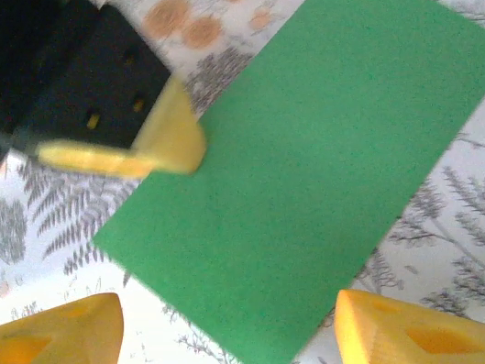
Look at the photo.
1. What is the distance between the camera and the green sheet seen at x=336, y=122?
17.0 centimetres
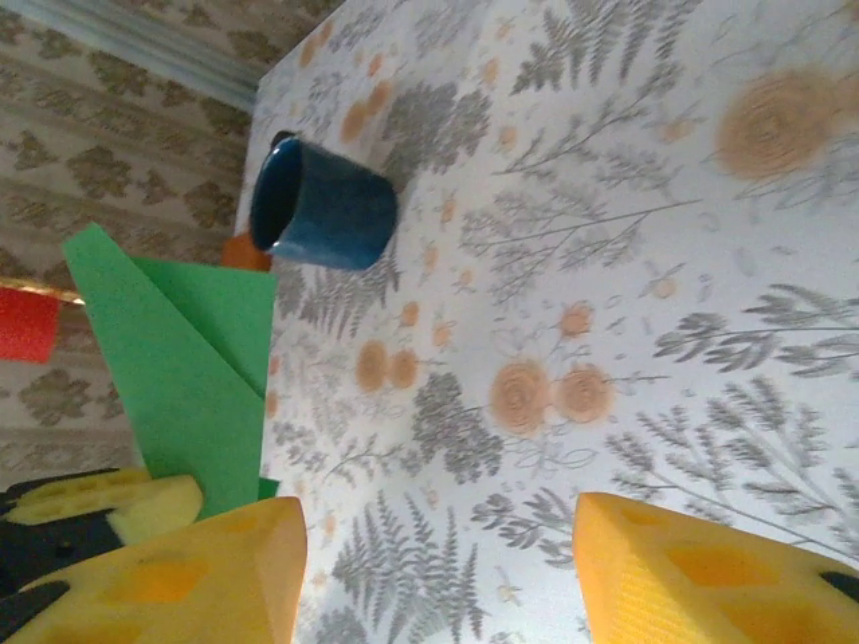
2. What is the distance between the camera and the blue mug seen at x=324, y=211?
36.4 centimetres
